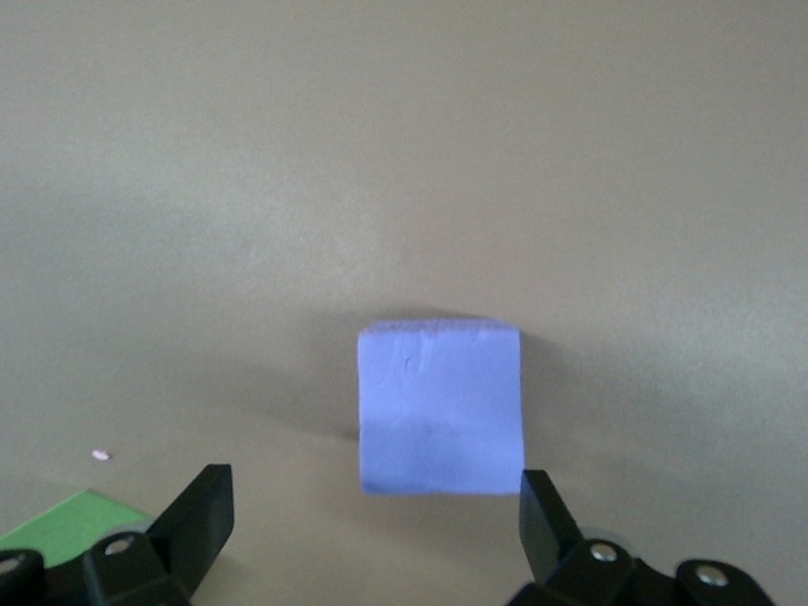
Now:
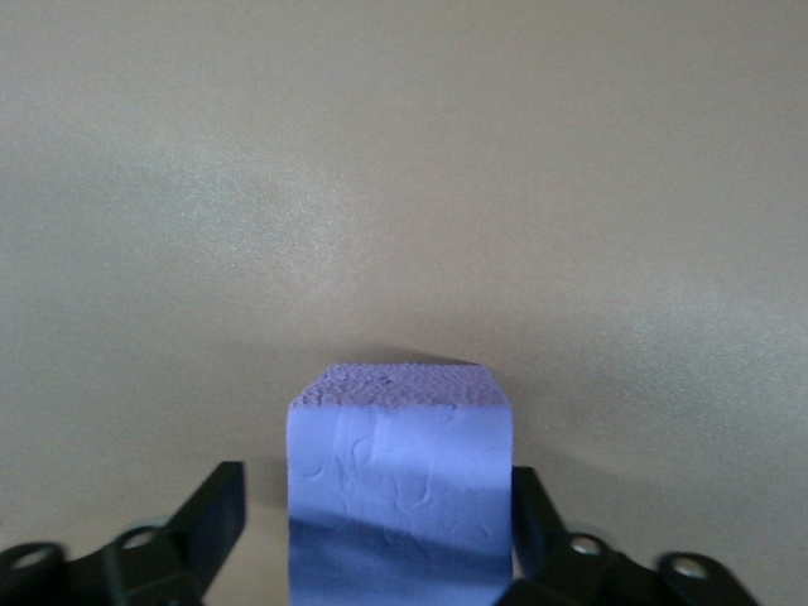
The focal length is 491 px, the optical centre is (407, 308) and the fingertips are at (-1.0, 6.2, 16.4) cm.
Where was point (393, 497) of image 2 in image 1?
[436, 398]
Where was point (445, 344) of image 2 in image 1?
[466, 302]
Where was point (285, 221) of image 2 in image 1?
[331, 209]
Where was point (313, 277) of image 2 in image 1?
[360, 253]
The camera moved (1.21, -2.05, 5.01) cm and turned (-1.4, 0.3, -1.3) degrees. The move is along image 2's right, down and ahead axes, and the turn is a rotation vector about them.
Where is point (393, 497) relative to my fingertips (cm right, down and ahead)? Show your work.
Same point in image 1: (436, 398)
Lens distortion: small
With the camera's turn undone = (436, 398) rotated by (1.4, -0.3, 1.3) degrees = (431, 386)
Parallax in y = 386 - 497 = -111 px
Pixels from centre = 386 - 308 = 78 px
Depth = (focal length * move down - pixels from centre * move ahead) / parallax = (491 * (-2.05) - 78 * 5.01) / (-111) = (-1006.55 - 390.78) / (-111) = -1397.33 / (-111) = 12.6 cm
Right of the camera = (x - centre x) * depth / focal length = (393 - 407) * 12.6 / 491 = -0.4 cm
Down from the camera = (y - centre y) * depth / focal length = (497 - 308) * 12.6 / 491 = 4.9 cm
Offset = (right, down, depth) - fingertips = (-0.4, 4.9, 12.6) - (-1.0, 6.2, 16.4) = (0.6, -1.3, -3.8) cm
Between the fingers? maybe
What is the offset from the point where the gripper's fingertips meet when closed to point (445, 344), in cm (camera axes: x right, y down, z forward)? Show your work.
Same point in image 1: (466, 302)
Lens distortion: small
With the camera's turn undone = (466, 302) rotated by (1.4, -0.3, 1.3) degrees = (464, 291)
Parallax in y = 291 - 344 = -53 px
Pixels from centre = 291 - 308 = -17 px
Depth = (focal length * move down - pixels from centre * move ahead) / parallax = (491 * (-2.05) - (-17) * 5.01) / (-53) = (-1006.55 - (-85.17)) / (-53) = -921.38 / (-53) = 17.4 cm
Right of the camera = (x - centre x) * depth / focal length = (445 - 407) * 17.4 / 491 = 1.3 cm
Down from the camera = (y - centre y) * depth / focal length = (344 - 308) * 17.4 / 491 = 1.3 cm
Offset = (right, down, depth) - fingertips = (1.3, 1.3, 17.4) - (-1.0, 6.2, 16.4) = (2.3, -4.9, 1.0) cm
Between the fingers? no
